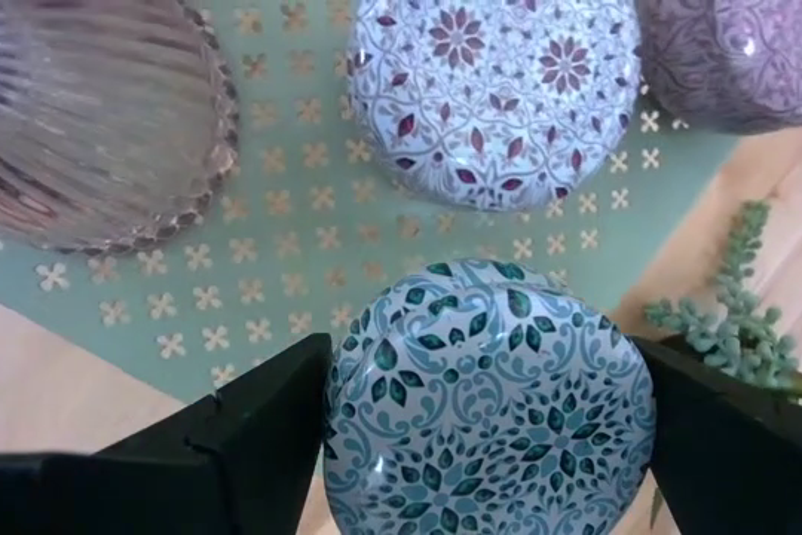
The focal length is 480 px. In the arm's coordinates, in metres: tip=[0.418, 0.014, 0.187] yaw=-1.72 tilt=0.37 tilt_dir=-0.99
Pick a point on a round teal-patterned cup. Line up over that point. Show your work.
Round teal-patterned cup: pixel (492, 401)
Going straight down, the gripper lands at: (479, 356)
Offset right in the image ≈ -0.008 m (measured parallel to the ground, though from here the point appears right of the landing spot)
Offset up in the image ≈ 0.002 m
Image right, in the arm's axes = (cos(yaw), sin(yaw)) = (cos(-1.72), sin(-1.72)) = (-0.149, -0.989)
Image up, in the arm's axes = (-sin(yaw), cos(yaw)) = (0.989, -0.149)
Move = offset right · image right + offset up · image up = -0.008 · (-0.149, -0.989) + 0.002 · (0.989, -0.149) = (0.003, 0.008) m
New position = tip + move = (0.418, 0.014) + (0.003, 0.008) = (0.421, 0.022) m
Distance to move = √(0.003² + 0.008²) = 0.009 m
Already lined up (within 0.02 m)? 0.009 < 0.02, so yes
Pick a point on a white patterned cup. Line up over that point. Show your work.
White patterned cup: pixel (493, 89)
Going straight down, the gripper lands at: (479, 356)
Offset right in the image ≈ 0.000 m
Offset up in the image ≈ 0.057 m
Image right, in the arm's axes = (cos(yaw), sin(yaw)) = (cos(-1.72), sin(-1.72)) = (-0.149, -0.989)
Image up, in the arm's axes = (-sin(yaw), cos(yaw)) = (0.989, -0.149)
Move = offset right · image right + offset up · image up = 0.000 · (-0.149, -0.989) + 0.057 · (0.989, -0.149) = (0.056, -0.008) m
New position = tip + move = (0.418, 0.014) + (0.056, -0.008) = (0.474, 0.006) m
Distance to move = √(0.056² + (-0.008)²) = 0.057 m
Already lined up (within 0.02 m)? 0.057 ≥ 0.02, so no
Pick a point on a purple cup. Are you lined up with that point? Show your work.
Purple cup: pixel (767, 60)
Going straight down, the gripper lands at: (479, 356)
Offset right in the image ≈ 0.059 m
Offset up in the image ≈ 0.065 m
Image right, in the arm's axes = (cos(yaw), sin(yaw)) = (cos(-1.72), sin(-1.72)) = (-0.149, -0.989)
Image up, in the arm's axes = (-sin(yaw), cos(yaw)) = (0.989, -0.149)
Move = offset right · image right + offset up · image up = 0.059 · (-0.149, -0.989) + 0.065 · (0.989, -0.149) = (0.055, -0.068) m
New position = tip + move = (0.418, 0.014) + (0.055, -0.068) = (0.473, -0.054) m
Distance to move = √(0.055² + (-0.068)²) = 0.087 m
Lined up (within 0.02 m)? 0.087 ≥ 0.02, so no
